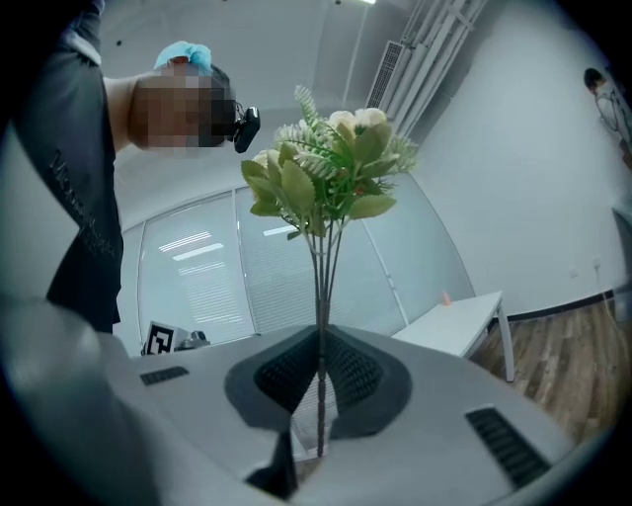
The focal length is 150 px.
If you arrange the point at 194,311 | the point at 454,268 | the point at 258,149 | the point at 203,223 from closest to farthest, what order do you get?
the point at 194,311 → the point at 203,223 → the point at 454,268 → the point at 258,149

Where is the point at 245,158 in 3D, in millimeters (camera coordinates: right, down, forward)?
(-835, -1055, 1455)

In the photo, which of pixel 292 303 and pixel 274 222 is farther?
pixel 274 222

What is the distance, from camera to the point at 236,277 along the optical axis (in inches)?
39.65

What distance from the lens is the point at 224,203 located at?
3.991ft

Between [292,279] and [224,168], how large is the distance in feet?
4.675

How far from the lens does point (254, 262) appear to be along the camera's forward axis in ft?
3.524

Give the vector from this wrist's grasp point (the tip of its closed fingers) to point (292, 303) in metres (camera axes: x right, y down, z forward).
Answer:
(-0.171, 0.320, 0.898)

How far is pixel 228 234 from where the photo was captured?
1.117m

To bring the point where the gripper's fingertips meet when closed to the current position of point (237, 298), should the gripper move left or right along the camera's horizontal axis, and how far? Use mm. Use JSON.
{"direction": "left", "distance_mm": 562}

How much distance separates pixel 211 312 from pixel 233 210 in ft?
2.802

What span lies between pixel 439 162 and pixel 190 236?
291.8 centimetres

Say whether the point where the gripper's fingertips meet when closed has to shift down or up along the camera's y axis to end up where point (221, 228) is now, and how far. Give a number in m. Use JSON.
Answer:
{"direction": "up", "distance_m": 0.237}

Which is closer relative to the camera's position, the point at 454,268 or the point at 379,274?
the point at 379,274

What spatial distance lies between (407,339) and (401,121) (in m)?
2.319

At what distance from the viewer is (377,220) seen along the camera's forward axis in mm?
1387

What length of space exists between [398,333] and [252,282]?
1.151 metres

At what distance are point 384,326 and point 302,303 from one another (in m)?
0.655

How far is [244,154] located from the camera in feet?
4.843

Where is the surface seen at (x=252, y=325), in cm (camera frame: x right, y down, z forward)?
(-44.7, 50.9, 90.3)

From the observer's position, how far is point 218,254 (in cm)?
104.5

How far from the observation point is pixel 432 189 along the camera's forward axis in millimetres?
1675

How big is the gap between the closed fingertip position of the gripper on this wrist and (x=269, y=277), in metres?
1.017

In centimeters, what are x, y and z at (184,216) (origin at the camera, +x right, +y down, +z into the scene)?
(-125.6, -31.6, 110.5)

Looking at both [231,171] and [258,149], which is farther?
[258,149]

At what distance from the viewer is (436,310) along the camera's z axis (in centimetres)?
102.4

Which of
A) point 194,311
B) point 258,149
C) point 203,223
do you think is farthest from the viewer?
point 258,149
